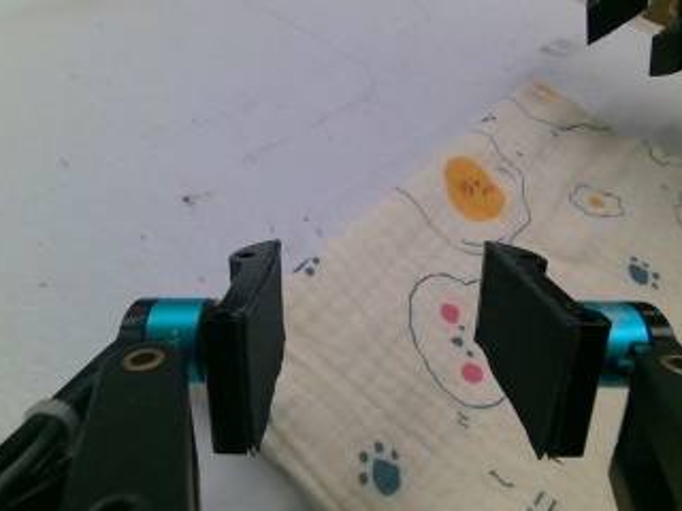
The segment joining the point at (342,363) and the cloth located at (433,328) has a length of 4.1 cm.
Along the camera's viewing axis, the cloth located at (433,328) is 18.4 cm out.
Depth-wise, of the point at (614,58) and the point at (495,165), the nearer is the point at (495,165).
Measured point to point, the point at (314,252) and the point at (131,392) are 13.9 cm apart.
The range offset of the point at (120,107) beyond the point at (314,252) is 3.7 cm.
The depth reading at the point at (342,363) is 16.7 cm.
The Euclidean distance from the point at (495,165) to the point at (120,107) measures 20.4 cm.
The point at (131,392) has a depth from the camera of 6.1 cm.
